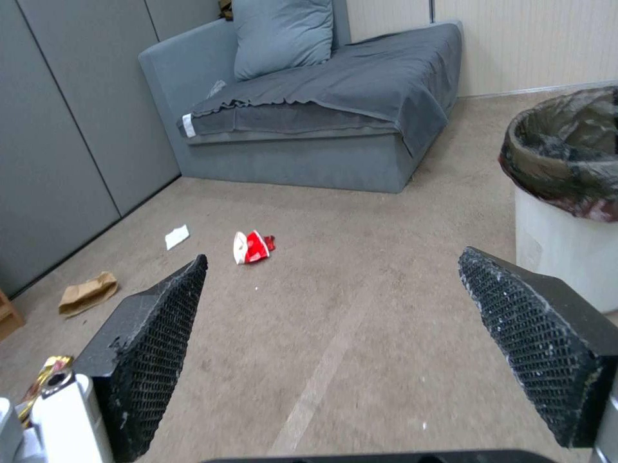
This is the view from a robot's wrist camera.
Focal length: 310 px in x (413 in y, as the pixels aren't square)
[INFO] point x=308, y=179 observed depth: 1.31 meters.
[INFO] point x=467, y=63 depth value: 1.47 meters.
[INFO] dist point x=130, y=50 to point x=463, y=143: 1.56 meters.
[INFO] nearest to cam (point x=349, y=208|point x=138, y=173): Point x=349, y=208.
